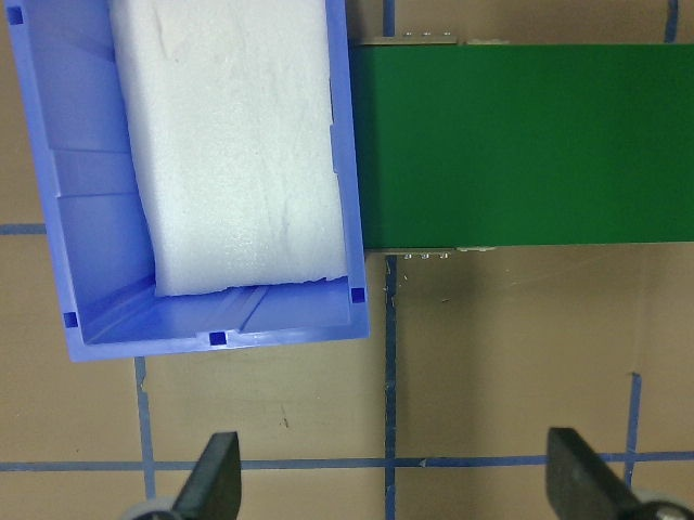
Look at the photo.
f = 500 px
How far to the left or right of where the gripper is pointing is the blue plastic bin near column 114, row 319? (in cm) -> 18.6 left
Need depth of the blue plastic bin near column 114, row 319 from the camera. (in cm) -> 36.6
